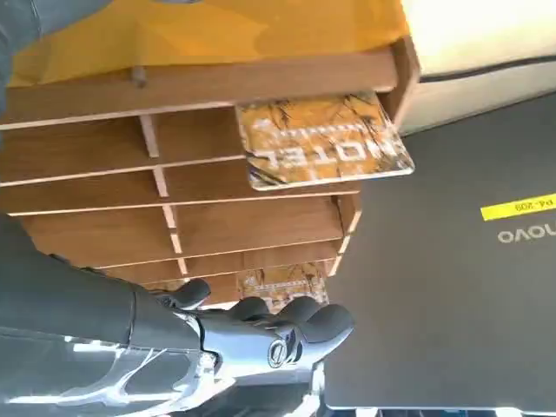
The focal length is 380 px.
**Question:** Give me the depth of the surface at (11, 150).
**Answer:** Around 14.4 cm.

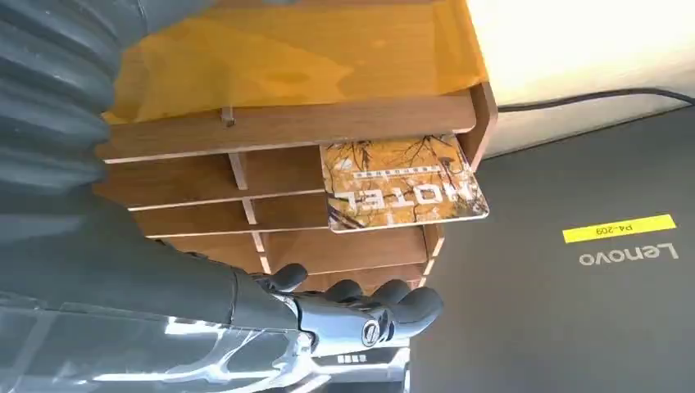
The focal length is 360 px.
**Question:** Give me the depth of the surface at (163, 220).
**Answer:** Around 16.7 cm.

